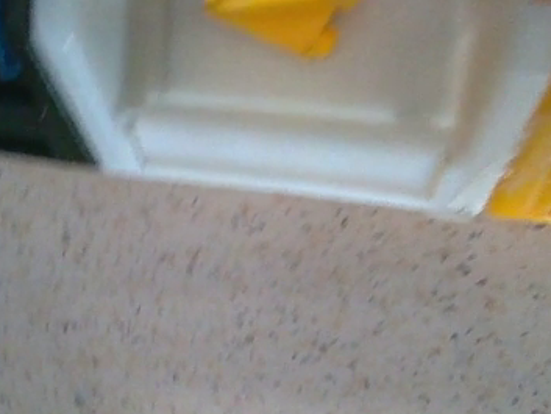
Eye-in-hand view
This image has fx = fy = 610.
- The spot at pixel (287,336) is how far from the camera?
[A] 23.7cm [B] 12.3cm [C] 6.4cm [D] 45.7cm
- A
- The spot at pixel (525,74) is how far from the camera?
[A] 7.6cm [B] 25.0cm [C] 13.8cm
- C
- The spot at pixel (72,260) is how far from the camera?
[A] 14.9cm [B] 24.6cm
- B
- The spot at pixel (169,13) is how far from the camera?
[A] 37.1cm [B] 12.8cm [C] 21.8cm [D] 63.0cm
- C
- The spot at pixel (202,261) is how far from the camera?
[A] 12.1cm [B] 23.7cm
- B
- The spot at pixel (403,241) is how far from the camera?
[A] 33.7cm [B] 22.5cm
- B
